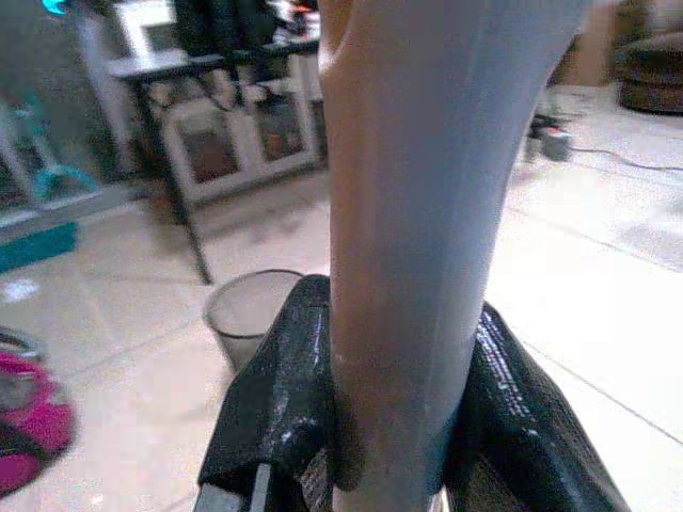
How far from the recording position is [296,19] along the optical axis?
49.94 inches

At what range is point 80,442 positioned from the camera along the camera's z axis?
0.931m

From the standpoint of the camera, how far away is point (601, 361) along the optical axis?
36.94 inches

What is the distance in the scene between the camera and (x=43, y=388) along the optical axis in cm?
91.2

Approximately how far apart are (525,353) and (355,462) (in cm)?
3.1

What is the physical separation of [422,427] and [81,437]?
1113mm

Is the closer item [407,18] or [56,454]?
[407,18]

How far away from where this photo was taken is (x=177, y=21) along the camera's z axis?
1.101 m

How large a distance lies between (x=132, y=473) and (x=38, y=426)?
213 mm

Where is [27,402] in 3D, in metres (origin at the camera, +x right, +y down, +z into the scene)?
(-0.627, 0.284, 0.864)

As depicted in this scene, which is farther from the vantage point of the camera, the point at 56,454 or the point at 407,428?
the point at 56,454

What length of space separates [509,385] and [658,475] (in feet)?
3.009

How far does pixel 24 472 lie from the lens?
86.1cm

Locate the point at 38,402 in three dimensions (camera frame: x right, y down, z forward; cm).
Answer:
(-61.8, 29.1, 88.4)

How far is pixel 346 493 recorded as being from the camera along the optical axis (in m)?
0.072

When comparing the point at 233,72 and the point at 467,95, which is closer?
the point at 467,95

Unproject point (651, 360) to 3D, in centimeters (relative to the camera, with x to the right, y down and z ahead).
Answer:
(64.2, 21.4, 92.6)

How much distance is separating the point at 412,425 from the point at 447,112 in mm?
42

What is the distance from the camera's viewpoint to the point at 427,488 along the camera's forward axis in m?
0.070

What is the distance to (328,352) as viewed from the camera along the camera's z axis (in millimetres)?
62
